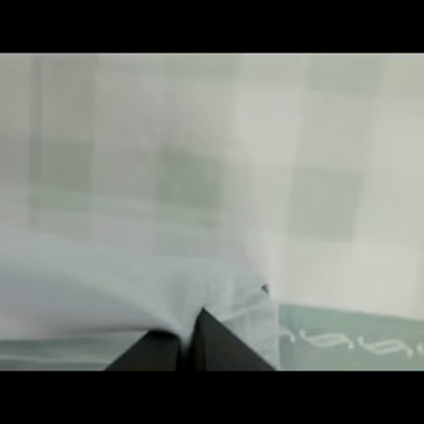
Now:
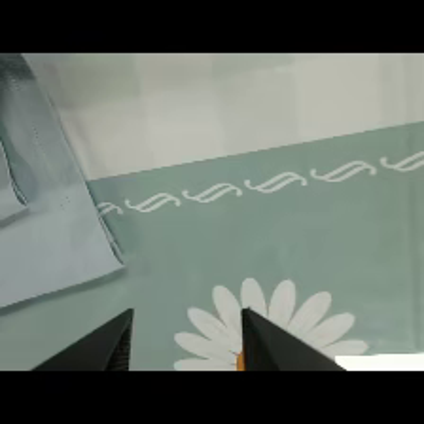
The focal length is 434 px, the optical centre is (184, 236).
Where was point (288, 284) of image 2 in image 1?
out of view
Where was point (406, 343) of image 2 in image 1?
out of view
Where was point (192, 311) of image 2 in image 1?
out of view
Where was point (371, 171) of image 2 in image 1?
out of view
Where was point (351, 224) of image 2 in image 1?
out of view
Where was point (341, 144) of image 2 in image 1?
out of view
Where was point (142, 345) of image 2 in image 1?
out of view
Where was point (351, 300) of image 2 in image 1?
out of view
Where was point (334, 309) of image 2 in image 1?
out of view
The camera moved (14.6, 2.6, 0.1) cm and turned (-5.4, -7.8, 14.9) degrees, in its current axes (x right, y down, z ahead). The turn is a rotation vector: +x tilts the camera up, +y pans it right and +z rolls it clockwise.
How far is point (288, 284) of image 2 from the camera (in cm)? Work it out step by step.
In image 1: out of view, so can't triangulate
Estimated depth ≈ 25.4 cm
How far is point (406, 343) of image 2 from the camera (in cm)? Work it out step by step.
In image 1: out of view, so can't triangulate
Estimated depth ≈ 25.5 cm
